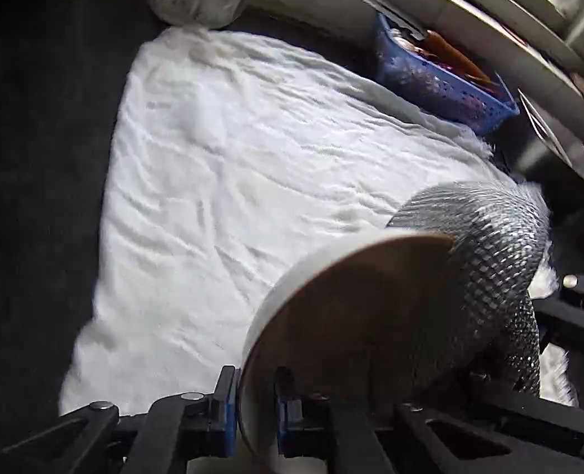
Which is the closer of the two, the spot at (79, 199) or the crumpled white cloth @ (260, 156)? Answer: The spot at (79, 199) is closest.
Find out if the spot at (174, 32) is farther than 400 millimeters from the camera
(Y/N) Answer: N
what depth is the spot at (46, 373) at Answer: I'd estimate 140 millimeters.
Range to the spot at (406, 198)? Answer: Around 288 millimeters.
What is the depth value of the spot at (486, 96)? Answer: That's 353 millimeters.
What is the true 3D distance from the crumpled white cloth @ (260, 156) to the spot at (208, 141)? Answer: About 33 millimeters apart.
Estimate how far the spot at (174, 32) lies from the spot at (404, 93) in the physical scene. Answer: Roughly 209 millimeters.
